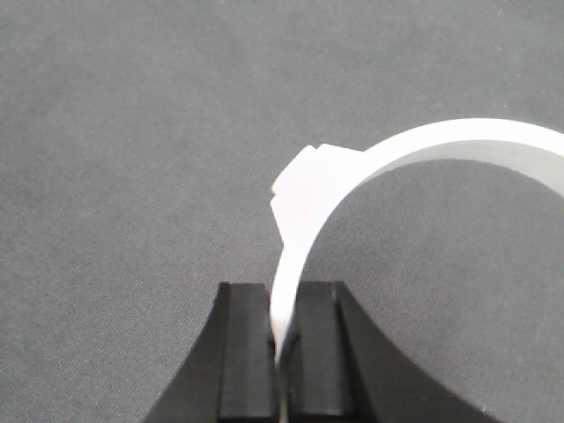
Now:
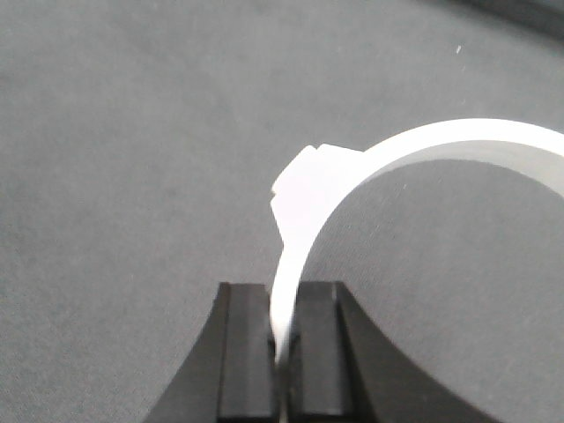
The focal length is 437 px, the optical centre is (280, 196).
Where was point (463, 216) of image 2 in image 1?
[496, 171]
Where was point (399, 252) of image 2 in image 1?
[425, 209]
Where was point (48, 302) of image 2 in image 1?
[58, 256]
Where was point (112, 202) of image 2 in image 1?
[122, 154]
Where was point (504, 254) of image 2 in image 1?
[539, 212]
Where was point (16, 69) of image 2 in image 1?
[19, 14]
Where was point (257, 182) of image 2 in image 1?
[274, 135]
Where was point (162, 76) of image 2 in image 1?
[172, 21]
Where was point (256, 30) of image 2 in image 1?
out of view
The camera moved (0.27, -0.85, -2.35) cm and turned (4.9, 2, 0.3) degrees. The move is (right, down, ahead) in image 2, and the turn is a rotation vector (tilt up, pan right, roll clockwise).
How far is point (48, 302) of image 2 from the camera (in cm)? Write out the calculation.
Match in image 1: (58, 256)
Lens distortion: small
With the camera's turn undone = (58, 256) rotated by (-4.9, -2, -0.3) degrees = (35, 297)
Disparity in x = 35 - 48 = -13 px
Pixels from centre = 35 - 280 = -245 px
Depth = (focal length * move right - pixels from centre * move ahead) / disparity = (437 * 0.27 - (-245) * (-2.35)) / (-13) = (117.99 - 575.75) / (-13) = -457.76 / (-13) = 35.2 cm
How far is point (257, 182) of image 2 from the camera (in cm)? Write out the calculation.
Match in image 1: (274, 135)
Lens distortion: small
With the camera's turn undone = (274, 135) rotated by (-4.9, -2, -0.3) degrees = (259, 173)
Disparity in y = 173 - 182 = -9 px, too small to triangulate
Depth: about 44.0 cm
